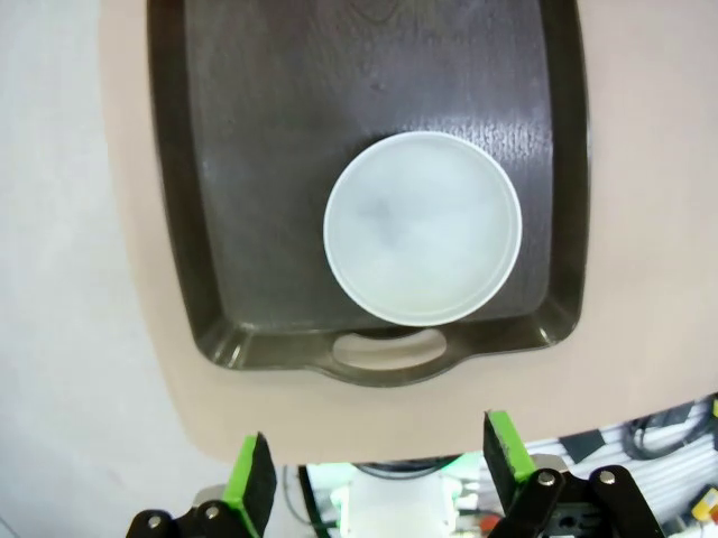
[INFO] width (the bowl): 0.137 m.
